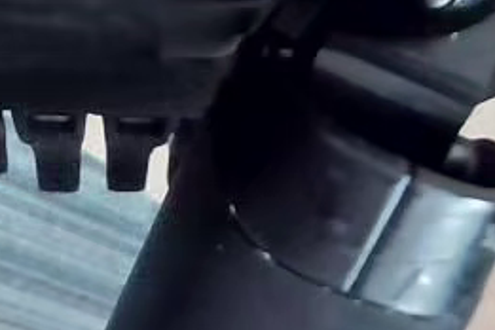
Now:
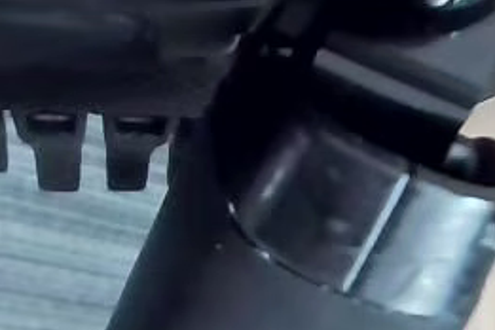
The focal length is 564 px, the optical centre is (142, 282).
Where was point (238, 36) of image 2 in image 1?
on the gripper
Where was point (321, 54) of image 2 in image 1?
on the gripper
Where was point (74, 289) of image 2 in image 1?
out of view
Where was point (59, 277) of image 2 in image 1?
out of view
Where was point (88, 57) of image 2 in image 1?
on the gripper
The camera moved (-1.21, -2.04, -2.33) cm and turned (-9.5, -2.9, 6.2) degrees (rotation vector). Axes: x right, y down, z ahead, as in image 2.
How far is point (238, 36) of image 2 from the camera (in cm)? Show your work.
Match in image 1: it moves with the camera, so can't triangulate
Depth ~ 5.5 cm
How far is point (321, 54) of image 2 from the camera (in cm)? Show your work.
Match in image 1: it moves with the camera, so can't triangulate
Depth ~ 5.1 cm
